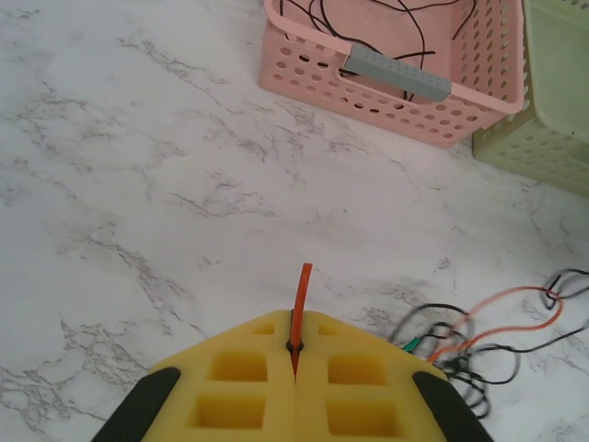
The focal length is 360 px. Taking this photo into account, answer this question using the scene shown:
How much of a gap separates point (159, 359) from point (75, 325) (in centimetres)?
5.7

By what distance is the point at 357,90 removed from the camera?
0.29 metres

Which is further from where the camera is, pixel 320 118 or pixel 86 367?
pixel 320 118

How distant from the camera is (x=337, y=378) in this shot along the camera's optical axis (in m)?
0.07

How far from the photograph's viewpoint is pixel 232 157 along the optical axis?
0.29 m

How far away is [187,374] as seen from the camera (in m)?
0.06

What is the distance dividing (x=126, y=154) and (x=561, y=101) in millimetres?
468

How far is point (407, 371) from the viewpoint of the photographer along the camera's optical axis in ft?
0.21

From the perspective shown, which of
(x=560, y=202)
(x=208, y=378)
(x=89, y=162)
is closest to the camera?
(x=208, y=378)

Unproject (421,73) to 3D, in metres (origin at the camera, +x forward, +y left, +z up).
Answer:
(0.256, -0.093, 0.106)

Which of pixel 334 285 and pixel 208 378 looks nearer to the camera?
pixel 208 378

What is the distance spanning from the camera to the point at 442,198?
0.33 meters

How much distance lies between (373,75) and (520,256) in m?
0.22

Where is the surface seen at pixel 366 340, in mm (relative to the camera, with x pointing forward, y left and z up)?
(75, -16, -25)

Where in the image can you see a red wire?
(301, 285)

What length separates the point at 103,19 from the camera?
30.1 centimetres

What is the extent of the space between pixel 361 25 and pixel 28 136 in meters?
0.32

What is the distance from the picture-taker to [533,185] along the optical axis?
363 mm
